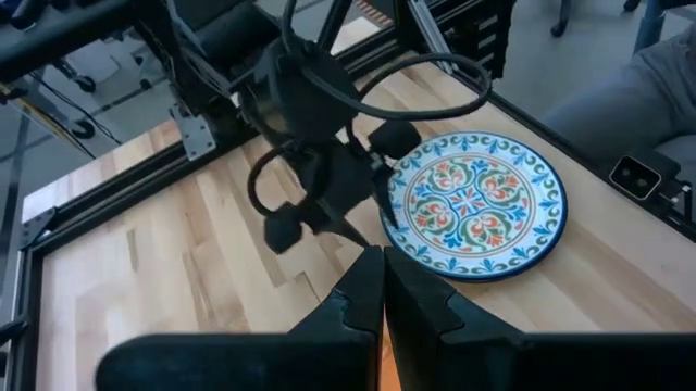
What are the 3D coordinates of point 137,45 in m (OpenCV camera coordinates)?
(-1.708, -1.232, 2.790)

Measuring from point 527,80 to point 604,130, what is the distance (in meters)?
1.170

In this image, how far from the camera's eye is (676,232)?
365mm

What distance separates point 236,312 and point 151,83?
255.6 centimetres

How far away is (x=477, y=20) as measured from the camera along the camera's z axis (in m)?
0.664

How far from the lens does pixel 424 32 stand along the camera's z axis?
0.584 m

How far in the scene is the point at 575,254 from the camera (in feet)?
1.235

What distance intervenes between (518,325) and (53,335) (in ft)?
1.909

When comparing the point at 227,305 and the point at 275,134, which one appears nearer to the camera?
the point at 275,134

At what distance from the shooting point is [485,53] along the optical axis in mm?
730

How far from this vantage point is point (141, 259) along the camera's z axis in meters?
0.510

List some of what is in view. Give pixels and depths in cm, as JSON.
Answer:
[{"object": "ornate teal-white patterned plate", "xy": [473, 201], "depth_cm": 42.2}]

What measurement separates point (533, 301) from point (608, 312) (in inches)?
2.62

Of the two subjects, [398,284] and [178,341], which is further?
[398,284]

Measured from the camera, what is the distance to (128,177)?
601mm

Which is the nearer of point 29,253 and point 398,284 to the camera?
point 398,284

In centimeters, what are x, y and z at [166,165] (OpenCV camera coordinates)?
(-32.0, -5.8, 60.8)

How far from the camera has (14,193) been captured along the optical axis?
206.2cm
